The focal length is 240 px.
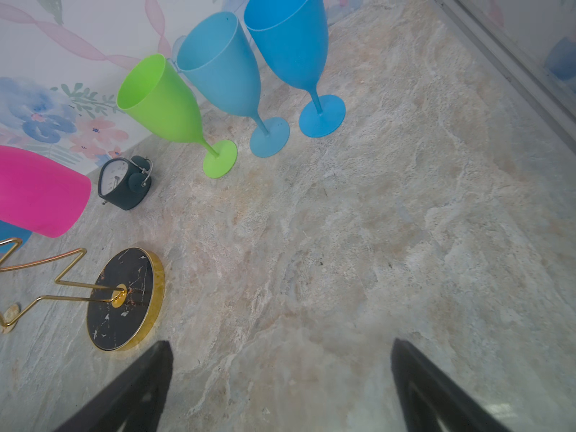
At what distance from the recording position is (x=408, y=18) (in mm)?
386

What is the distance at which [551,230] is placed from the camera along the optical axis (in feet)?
0.768

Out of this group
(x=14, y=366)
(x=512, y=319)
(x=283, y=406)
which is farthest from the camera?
(x=14, y=366)

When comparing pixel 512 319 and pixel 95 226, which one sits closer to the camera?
pixel 512 319

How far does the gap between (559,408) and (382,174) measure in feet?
0.795

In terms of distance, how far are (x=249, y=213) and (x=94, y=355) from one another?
0.342 m

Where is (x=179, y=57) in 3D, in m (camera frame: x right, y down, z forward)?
(-0.129, -0.176, 0.283)

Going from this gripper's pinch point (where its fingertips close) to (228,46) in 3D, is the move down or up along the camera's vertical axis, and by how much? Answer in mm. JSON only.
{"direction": "up", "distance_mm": 215}

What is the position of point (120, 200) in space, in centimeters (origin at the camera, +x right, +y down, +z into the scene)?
(-32.3, -2.8, 45.7)

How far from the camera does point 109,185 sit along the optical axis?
0.455 meters

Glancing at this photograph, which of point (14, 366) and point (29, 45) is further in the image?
point (14, 366)

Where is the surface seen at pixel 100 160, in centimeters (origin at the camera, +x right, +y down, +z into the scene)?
(-49.1, -13.6, 61.9)

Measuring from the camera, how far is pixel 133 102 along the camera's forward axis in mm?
321

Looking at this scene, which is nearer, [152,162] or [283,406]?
[283,406]

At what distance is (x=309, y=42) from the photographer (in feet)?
0.821

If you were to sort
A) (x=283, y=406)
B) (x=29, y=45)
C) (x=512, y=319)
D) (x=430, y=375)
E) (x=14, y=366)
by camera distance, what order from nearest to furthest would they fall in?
1. (x=430, y=375)
2. (x=512, y=319)
3. (x=283, y=406)
4. (x=29, y=45)
5. (x=14, y=366)

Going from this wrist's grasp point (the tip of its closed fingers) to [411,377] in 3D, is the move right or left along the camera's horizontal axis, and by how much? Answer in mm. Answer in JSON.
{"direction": "right", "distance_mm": 40}

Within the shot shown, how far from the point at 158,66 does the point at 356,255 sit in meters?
0.346

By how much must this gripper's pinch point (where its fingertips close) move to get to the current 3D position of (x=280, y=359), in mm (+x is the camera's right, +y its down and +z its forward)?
(-5, 108, 190)

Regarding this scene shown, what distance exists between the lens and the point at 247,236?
360mm

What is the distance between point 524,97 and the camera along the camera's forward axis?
295mm

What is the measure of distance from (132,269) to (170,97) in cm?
27.1

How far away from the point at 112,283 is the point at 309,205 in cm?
35.7

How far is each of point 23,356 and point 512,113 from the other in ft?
2.883

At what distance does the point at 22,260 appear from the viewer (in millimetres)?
589

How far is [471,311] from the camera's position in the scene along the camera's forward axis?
23.5 cm

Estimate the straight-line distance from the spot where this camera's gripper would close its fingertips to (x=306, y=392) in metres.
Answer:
0.214
